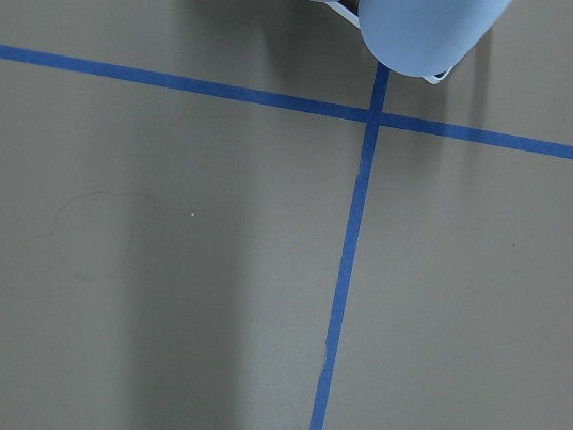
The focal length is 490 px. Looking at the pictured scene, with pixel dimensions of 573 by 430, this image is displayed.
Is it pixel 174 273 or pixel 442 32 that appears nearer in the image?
pixel 442 32

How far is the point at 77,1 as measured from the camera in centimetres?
37.6

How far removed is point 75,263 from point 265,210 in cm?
15.3

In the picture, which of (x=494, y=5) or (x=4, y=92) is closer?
(x=494, y=5)

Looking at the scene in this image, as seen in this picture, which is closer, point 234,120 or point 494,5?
point 494,5

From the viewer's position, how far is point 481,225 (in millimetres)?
376

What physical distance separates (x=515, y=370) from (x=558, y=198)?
13.9 centimetres

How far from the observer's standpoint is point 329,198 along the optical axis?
379mm

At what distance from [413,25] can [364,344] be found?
23.7cm

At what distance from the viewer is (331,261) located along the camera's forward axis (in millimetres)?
382

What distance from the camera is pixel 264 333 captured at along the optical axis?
1.268 feet

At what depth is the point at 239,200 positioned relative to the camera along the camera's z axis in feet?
1.250

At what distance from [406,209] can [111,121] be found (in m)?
0.235

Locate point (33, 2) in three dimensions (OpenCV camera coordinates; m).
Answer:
(-0.190, -0.160, 0.378)

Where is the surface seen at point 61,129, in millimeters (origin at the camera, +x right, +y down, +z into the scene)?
(-172, -65, 382)

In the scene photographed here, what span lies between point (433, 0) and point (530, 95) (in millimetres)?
170

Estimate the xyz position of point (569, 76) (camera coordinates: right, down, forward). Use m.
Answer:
(0.215, -0.106, 0.368)

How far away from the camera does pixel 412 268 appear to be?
38.0 centimetres

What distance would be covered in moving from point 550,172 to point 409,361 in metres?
0.183

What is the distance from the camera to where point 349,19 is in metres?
0.366

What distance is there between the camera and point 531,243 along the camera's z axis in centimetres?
37.6
